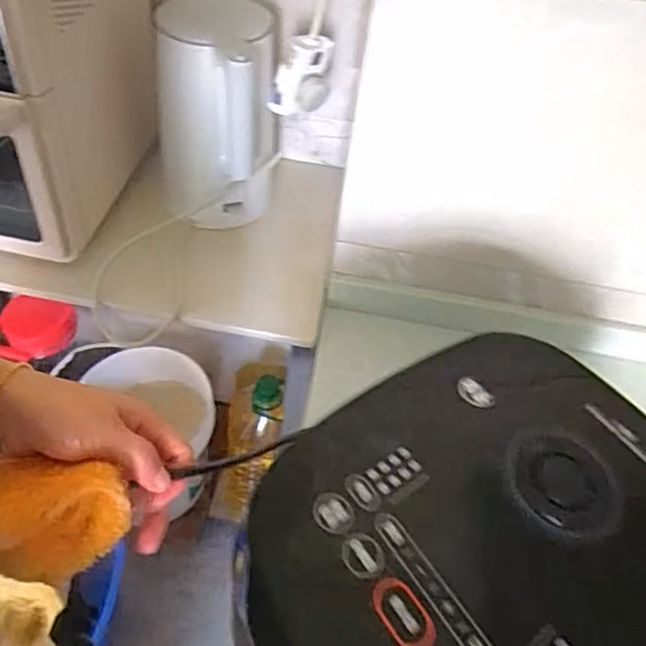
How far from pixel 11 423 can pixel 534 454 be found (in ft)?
1.045

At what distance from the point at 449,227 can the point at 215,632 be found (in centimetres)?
92.5

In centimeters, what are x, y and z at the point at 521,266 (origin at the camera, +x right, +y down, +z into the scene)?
(21.6, -6.5, 66.6)

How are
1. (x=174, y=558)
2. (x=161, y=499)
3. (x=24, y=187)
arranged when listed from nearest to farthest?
(x=161, y=499)
(x=24, y=187)
(x=174, y=558)

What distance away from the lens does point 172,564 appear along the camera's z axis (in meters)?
1.246

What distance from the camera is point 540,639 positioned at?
13.26 inches

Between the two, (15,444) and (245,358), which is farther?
(245,358)

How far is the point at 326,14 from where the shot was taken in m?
0.764

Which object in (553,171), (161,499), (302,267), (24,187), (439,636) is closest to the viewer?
(439,636)

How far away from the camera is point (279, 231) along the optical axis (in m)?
0.827

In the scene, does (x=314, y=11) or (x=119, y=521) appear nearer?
(x=119, y=521)

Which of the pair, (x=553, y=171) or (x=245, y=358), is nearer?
(x=553, y=171)

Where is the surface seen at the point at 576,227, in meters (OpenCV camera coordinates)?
(0.256, -0.100, 0.614)

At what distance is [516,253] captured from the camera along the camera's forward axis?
65.3 centimetres

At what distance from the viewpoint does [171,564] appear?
1.245 meters

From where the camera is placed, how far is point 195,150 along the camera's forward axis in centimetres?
72.9

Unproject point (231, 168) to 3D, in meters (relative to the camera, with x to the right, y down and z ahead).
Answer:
(-0.113, -0.192, 0.725)

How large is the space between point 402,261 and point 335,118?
28.1cm

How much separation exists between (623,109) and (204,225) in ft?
1.622

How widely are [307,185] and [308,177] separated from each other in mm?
14

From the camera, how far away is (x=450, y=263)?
0.682 m

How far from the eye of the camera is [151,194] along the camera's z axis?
740mm

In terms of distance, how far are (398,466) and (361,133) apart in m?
0.341
